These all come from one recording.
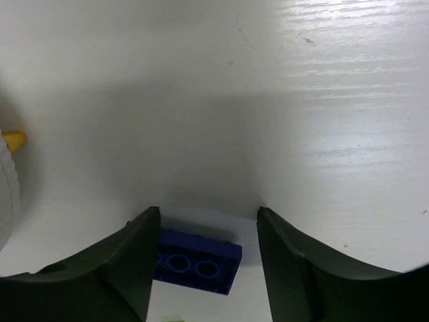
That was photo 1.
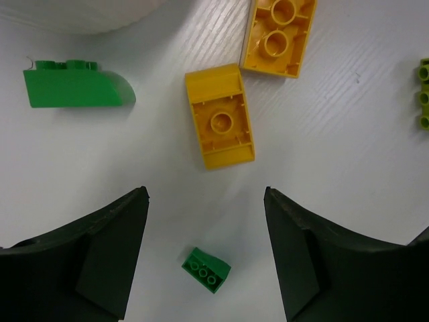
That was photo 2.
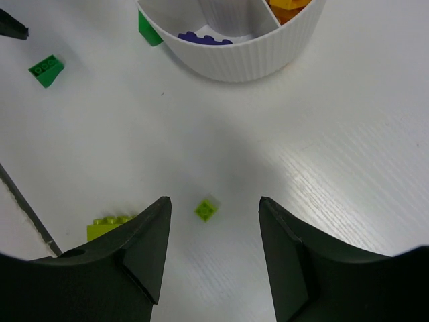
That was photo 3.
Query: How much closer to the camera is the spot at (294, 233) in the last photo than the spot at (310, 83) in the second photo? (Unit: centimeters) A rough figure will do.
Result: 8 cm
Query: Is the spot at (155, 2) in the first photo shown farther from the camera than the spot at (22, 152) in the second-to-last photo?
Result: no
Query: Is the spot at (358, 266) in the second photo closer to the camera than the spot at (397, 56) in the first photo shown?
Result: yes
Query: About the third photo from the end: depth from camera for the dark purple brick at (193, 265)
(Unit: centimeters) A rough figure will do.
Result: about 15 cm
